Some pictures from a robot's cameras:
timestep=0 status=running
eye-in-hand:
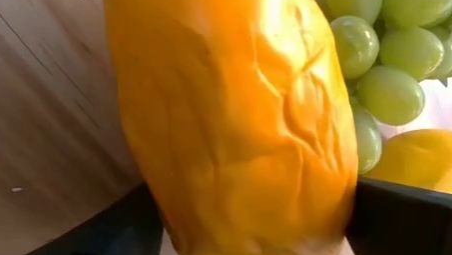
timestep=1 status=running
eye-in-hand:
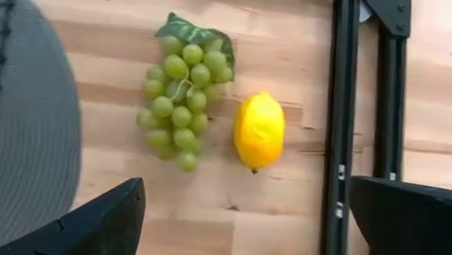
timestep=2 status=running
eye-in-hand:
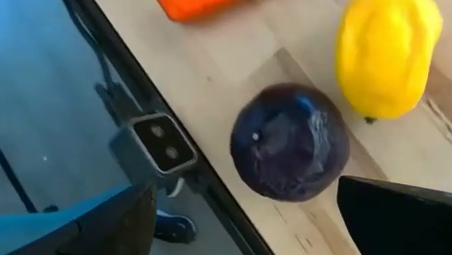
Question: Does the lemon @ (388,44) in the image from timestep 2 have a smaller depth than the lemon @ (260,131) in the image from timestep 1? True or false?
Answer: true

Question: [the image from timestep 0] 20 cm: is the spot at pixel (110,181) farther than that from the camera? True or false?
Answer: false

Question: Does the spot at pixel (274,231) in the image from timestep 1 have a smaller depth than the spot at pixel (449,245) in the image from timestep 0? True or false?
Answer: false

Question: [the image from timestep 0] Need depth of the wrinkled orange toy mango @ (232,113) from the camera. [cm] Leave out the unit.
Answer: 6.4

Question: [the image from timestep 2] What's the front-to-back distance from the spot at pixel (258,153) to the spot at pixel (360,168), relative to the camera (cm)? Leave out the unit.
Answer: 2.9

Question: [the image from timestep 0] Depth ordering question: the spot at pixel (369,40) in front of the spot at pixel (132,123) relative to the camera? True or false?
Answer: false

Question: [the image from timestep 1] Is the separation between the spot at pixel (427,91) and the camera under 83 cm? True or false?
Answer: true

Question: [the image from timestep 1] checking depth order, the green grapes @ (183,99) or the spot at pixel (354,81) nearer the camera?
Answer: green grapes @ (183,99)

